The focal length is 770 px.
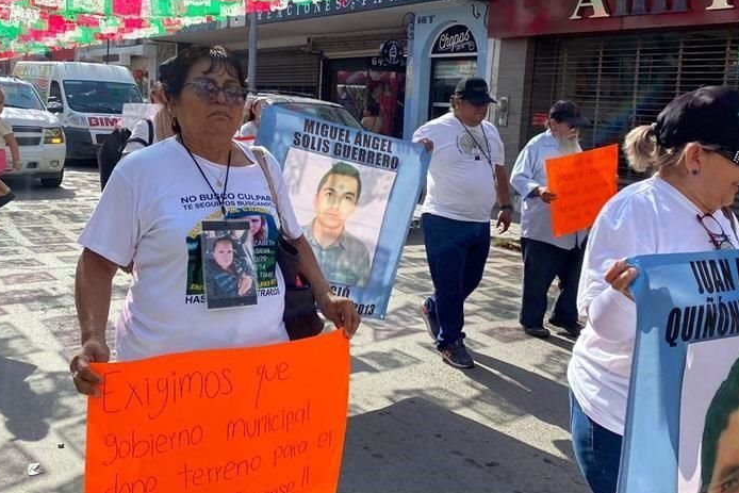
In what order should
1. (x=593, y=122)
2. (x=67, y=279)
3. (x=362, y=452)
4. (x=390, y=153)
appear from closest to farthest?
(x=362, y=452)
(x=390, y=153)
(x=67, y=279)
(x=593, y=122)

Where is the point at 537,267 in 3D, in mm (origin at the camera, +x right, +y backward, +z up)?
(1291, -5943, -162)

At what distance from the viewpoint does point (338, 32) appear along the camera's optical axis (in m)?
19.5

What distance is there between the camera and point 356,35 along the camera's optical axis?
1904 centimetres

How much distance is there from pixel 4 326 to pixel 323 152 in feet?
9.71

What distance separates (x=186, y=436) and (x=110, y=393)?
272 millimetres

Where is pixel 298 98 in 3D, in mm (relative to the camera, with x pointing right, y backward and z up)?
(-1153, -12399, 2411)

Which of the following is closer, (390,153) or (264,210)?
(264,210)

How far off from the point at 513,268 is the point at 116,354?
6.94 m

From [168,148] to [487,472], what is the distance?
236 centimetres

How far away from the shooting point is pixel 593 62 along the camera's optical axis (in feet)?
41.1

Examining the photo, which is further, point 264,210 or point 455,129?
point 455,129

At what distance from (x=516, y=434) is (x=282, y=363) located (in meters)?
2.26

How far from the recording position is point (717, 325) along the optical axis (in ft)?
6.37

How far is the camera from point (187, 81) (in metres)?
2.30

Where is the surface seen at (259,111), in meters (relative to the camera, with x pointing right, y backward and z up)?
(-0.73, -5.02, 0.89)

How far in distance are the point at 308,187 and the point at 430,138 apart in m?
0.97

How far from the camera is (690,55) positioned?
36.3 feet

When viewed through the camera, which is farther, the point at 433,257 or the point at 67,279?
the point at 67,279

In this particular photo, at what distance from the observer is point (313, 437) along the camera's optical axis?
2483mm

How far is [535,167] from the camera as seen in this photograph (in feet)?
19.4

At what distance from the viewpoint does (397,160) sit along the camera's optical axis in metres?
4.79

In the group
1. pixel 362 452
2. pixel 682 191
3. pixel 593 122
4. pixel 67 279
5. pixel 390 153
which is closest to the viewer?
pixel 682 191
